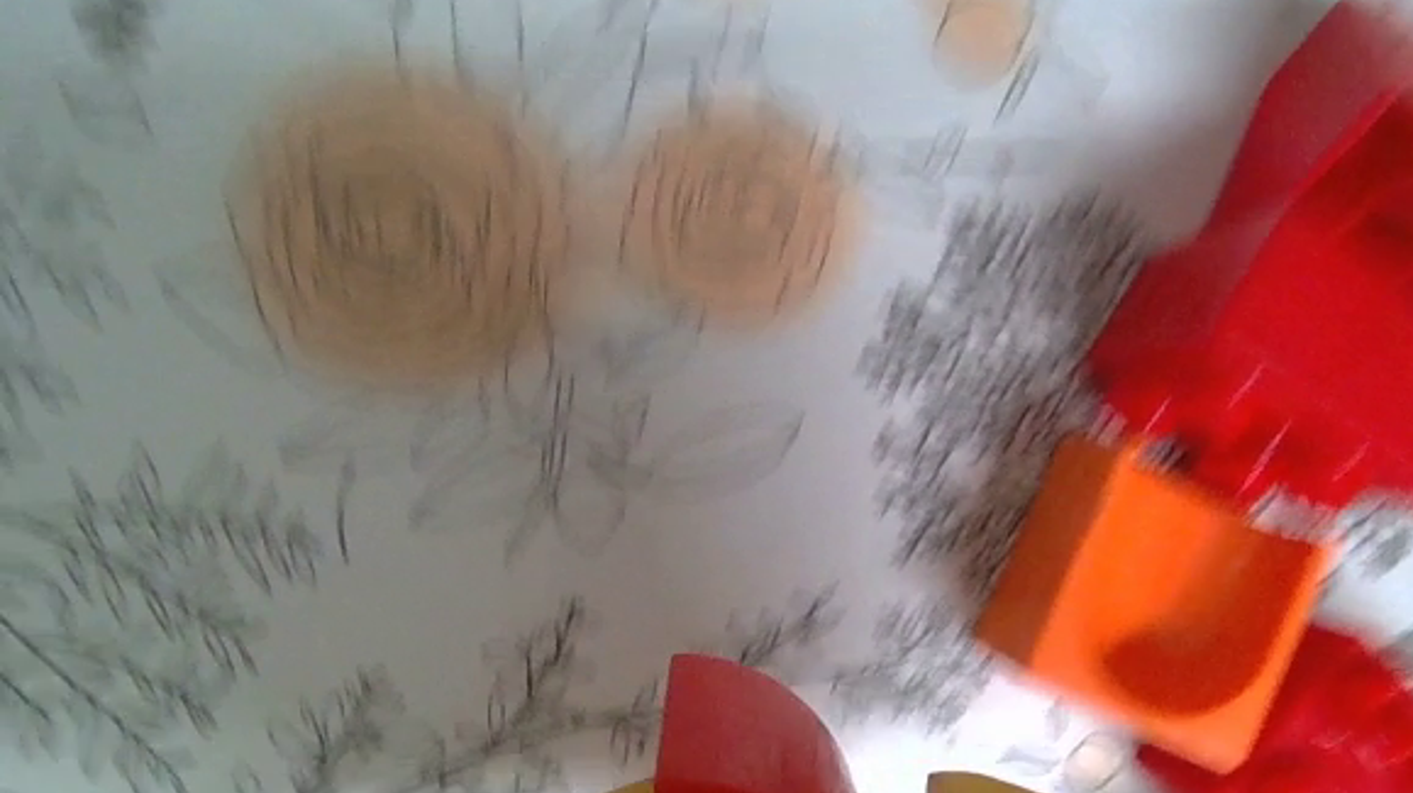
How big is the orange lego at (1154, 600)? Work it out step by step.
True span ~ 3.6 cm
Opposite edges: (1022, 532), (1284, 668)
Span in the image = sqrt((1284 - 1022)**2 + (668 - 532)**2) = 295 px
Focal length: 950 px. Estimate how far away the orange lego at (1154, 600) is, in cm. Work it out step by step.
Depth = focal length * true span / span in the image = 950 * 3.6 / 295 = 11.6 cm
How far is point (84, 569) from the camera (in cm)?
11.4
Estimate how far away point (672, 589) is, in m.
0.125
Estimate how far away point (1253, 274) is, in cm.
10.2
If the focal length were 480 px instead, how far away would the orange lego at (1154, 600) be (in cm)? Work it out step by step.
Depth = focal length * true span / span in the image = 480 * 3.6 / 295 = 5.9 cm
